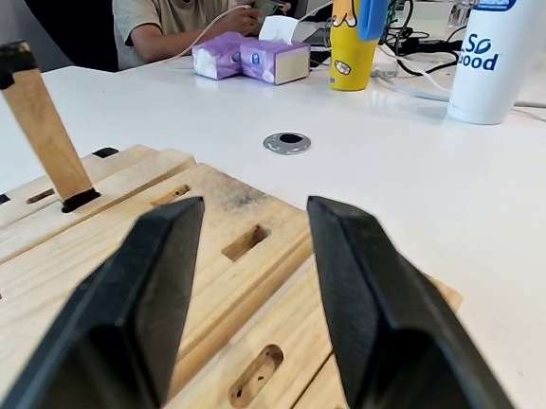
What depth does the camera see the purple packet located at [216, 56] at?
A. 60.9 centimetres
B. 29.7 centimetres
A
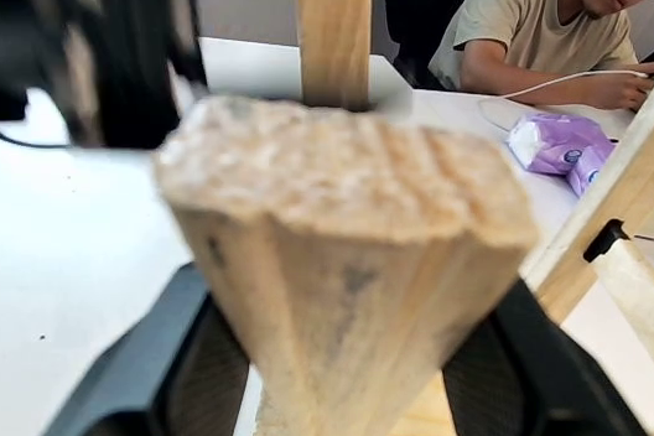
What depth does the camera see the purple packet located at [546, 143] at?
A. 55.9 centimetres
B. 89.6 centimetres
A
